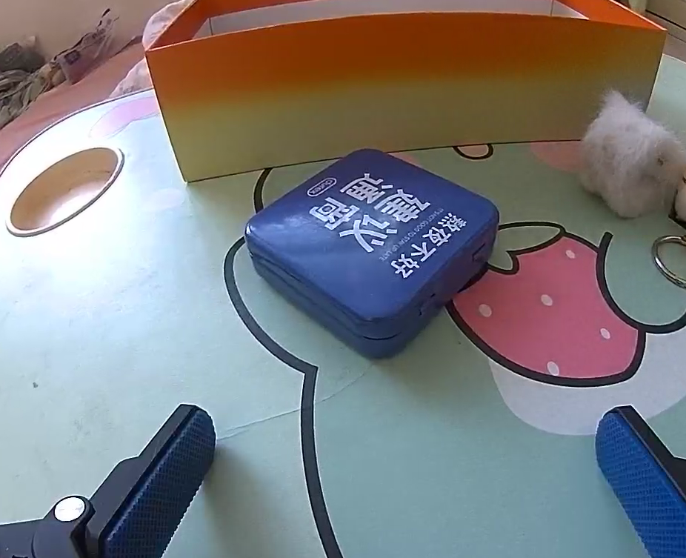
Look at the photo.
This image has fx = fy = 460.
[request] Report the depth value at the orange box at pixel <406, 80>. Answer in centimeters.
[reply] Maybe 17 cm.
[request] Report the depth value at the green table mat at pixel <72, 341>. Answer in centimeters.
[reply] Maybe 14 cm.
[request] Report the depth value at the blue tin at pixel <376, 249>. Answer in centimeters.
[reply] Maybe 13 cm.
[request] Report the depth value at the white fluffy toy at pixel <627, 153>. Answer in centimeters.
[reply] Maybe 14 cm.
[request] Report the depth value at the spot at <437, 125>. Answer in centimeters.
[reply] Maybe 19 cm.
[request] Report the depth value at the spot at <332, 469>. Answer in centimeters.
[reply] Maybe 11 cm.
